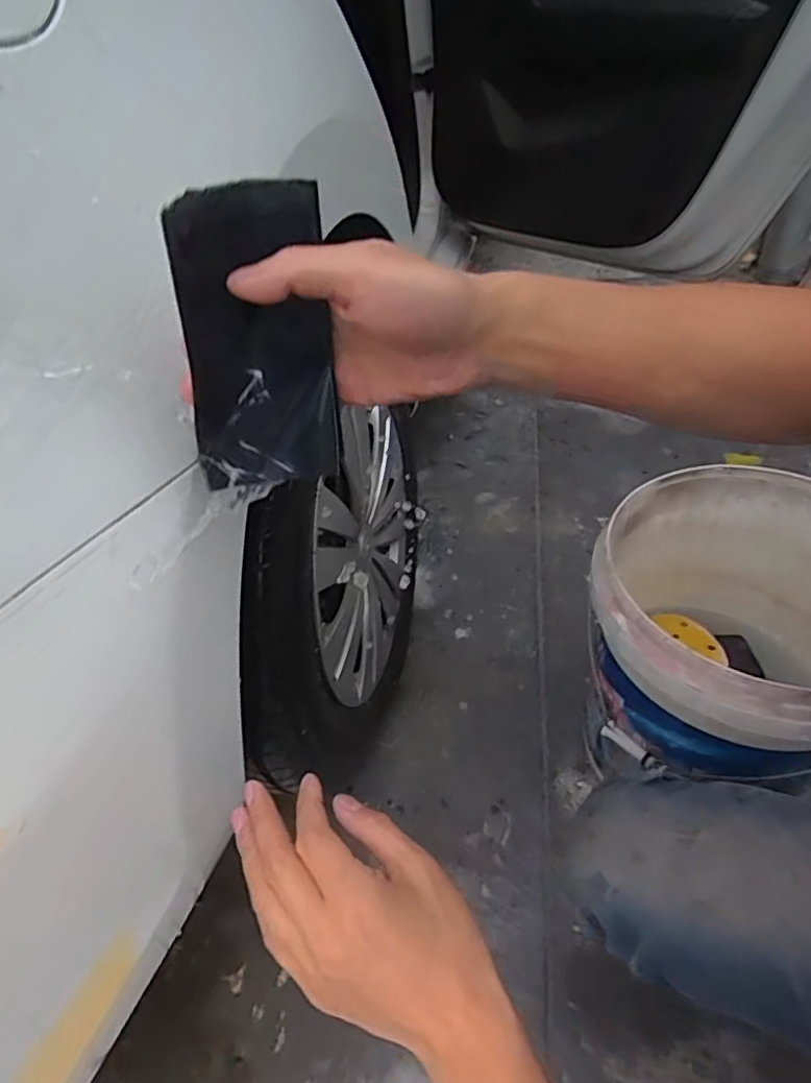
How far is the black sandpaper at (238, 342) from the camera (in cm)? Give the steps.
Opposite edges: (236, 181), (273, 485)
Physical size ≈ 14.7 cm
Size in the image = sqrt((273 - 236)^2 + (485 - 181)^2) = 306 px
Focal length ≈ 620 px
Distance = focal length * physical size / size in the image = 620 * 14.7 / 306 = 29.8 cm
